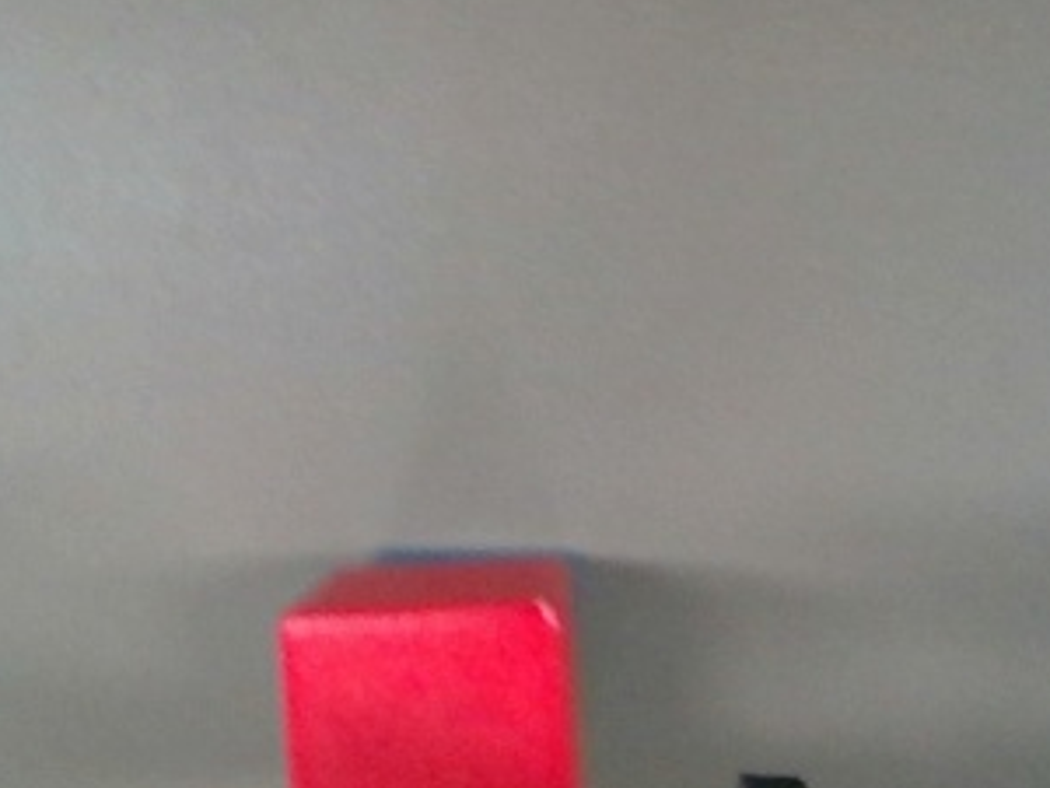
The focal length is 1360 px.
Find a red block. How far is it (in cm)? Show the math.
Position in the image: (435, 723)
Endpoints: (283, 731), (580, 719)
Apparent span = sqrt((580 - 283)^2 + (731 - 719)^2) = 297 px
Actual span: about 5.5 cm
Depth = focal length * actual span / apparent span = 1360 * 5.5 / 297 = 25.2 cm
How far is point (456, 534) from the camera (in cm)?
33.4
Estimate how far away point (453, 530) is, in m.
0.33
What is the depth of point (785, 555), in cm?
32.3
